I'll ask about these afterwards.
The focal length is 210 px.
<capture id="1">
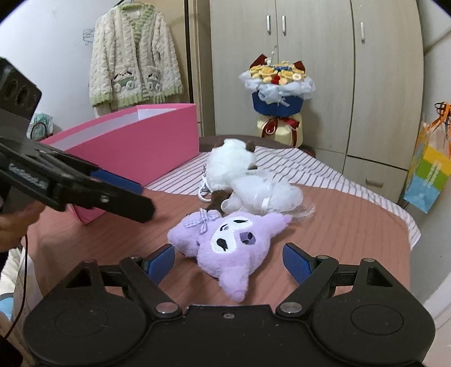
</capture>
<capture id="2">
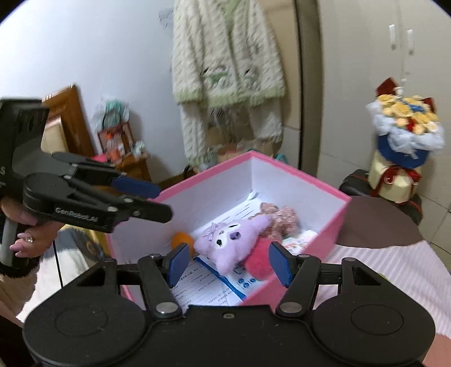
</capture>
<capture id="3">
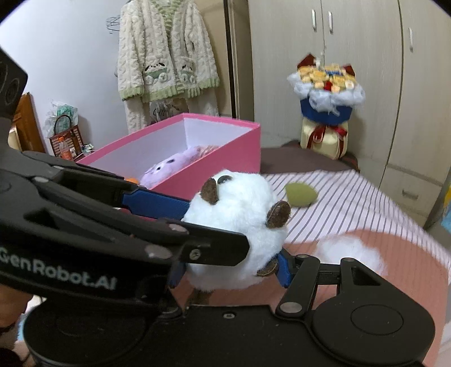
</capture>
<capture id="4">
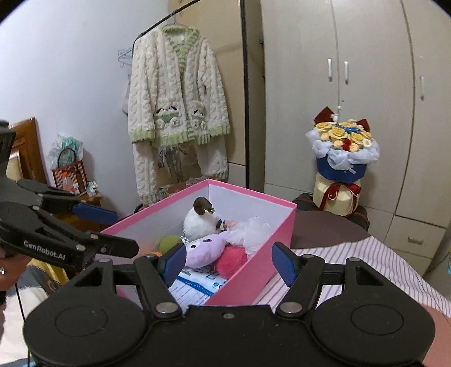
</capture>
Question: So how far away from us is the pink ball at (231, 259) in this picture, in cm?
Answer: ~30.7 centimeters

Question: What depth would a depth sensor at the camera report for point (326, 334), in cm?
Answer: ~4.2 centimeters

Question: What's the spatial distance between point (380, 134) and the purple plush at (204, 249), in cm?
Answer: ~85.4 centimeters

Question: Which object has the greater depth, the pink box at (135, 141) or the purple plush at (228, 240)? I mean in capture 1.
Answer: the pink box

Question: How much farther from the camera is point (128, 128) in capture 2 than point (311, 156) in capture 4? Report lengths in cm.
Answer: 29.7 centimeters

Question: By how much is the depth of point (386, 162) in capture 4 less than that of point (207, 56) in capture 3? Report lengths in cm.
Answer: 23.9 centimeters

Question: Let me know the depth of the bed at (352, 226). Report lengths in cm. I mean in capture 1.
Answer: ~23.9 centimeters

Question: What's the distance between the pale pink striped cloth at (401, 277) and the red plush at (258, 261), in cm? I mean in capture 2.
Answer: ~25.2 centimeters

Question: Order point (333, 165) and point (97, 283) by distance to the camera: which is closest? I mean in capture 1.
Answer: point (97, 283)

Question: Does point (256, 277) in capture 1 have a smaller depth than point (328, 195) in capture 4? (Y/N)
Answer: Y

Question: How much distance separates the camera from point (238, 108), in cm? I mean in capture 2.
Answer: ~127.5 centimeters

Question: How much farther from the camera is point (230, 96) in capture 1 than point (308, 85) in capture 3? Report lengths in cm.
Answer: 42.1 centimeters

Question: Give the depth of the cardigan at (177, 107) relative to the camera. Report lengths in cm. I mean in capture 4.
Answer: ~92.4 centimeters

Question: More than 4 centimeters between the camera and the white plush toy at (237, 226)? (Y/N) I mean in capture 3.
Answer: Y

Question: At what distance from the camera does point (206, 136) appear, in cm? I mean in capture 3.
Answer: ~43.7 centimeters

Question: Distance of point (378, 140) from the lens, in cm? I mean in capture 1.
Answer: ~74.8 centimeters

